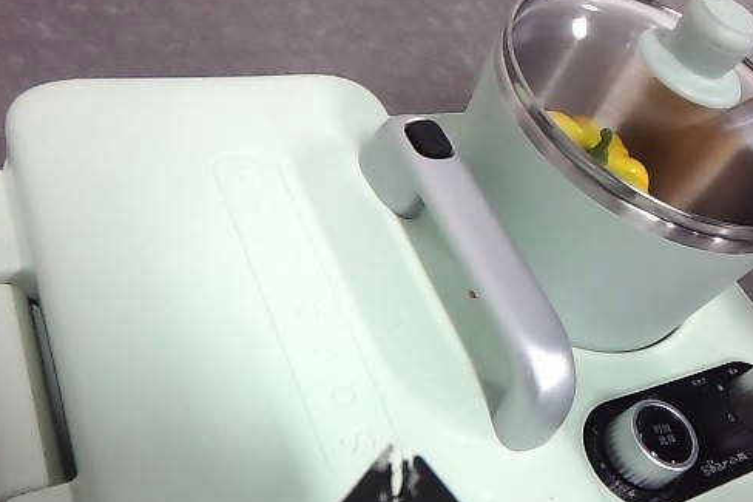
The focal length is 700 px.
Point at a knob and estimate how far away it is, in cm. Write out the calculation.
Position in the image: (653, 447)
Edges: (614, 467), (687, 420)
Apparent size = sqrt((687 - 614)^2 + (467 - 420)^2) = 87 px
Physical size ≈ 3.8 cm
Distance = focal length * physical size / apparent size = 700 * 3.8 / 87 = 30.6 cm
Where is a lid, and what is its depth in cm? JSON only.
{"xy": [662, 79], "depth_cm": 29.1}
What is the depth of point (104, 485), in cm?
20.6
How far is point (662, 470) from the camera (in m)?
0.28
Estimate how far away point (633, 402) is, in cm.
32.2
